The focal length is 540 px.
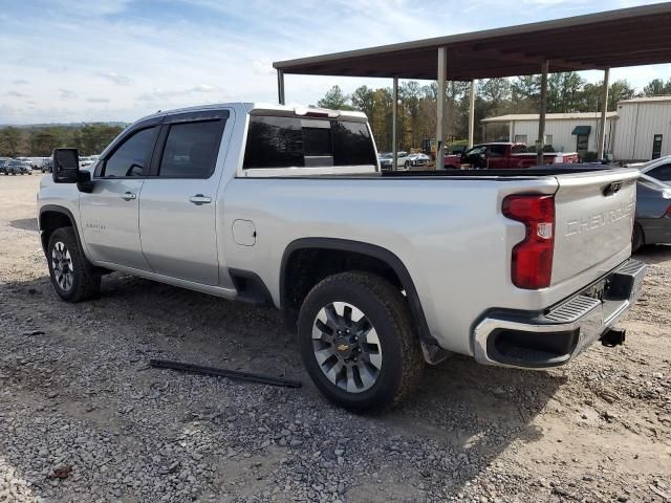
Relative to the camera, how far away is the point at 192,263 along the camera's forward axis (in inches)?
172

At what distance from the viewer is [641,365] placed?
4098 millimetres

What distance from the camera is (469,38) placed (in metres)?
13.0

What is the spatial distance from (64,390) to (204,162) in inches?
77.9

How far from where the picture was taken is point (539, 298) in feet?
8.73

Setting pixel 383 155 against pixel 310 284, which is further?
pixel 383 155

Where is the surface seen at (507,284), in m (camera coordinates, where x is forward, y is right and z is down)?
(2.65, 0.85, 0.16)

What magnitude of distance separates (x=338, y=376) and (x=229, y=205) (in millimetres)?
1467

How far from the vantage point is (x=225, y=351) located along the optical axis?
15.0 ft

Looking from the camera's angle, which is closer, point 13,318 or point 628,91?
point 13,318

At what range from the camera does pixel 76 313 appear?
564 centimetres

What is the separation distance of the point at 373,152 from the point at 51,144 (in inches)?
3047

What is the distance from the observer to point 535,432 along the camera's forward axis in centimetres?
323

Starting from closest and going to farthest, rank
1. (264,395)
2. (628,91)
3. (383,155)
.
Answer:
(264,395), (383,155), (628,91)

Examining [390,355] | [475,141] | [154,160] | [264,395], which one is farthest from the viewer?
[475,141]

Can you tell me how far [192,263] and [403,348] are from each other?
2.06 m

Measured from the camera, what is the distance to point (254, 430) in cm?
330

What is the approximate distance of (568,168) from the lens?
4441 millimetres

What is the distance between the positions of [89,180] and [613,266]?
15.3 feet

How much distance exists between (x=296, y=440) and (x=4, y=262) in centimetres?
731

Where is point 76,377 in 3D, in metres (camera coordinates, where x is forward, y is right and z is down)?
(4.10, -1.97, 0.96)

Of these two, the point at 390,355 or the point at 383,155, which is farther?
the point at 383,155

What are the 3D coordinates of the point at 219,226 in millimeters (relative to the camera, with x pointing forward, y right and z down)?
(4039, -868, -185)
